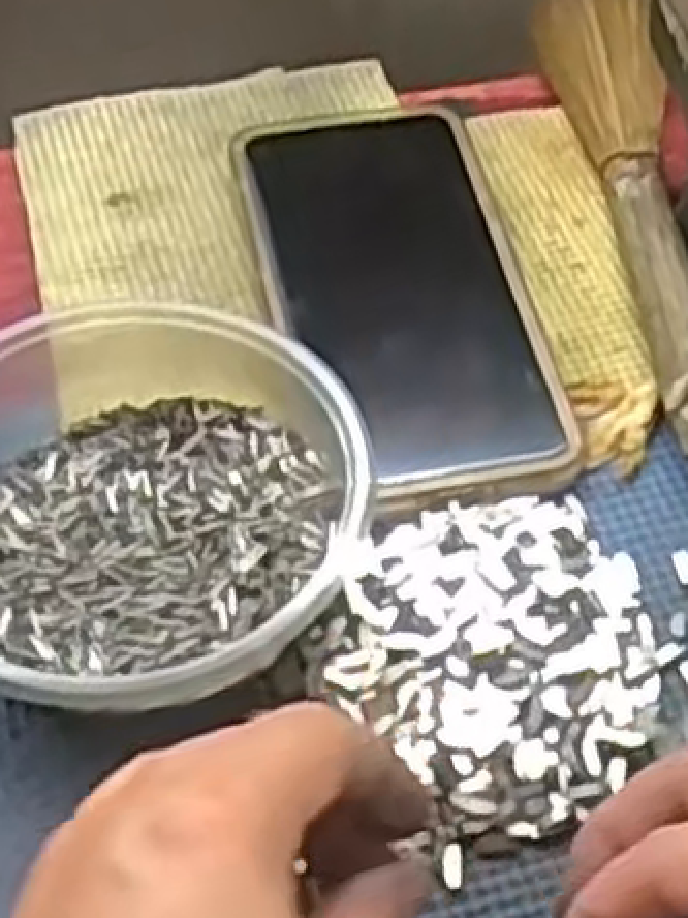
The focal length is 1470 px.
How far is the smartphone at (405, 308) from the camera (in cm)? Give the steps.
Edge pixels: (332, 115), (470, 495)
Physical size parallel to the image plane ~ 11.9 cm
Size in pixels = sqrt((470 - 332)**2 + (495 - 115)**2) = 404 px
Depth = focal length * physical size / size in pixels = 1470 * 11.9 / 404 = 43.3 cm
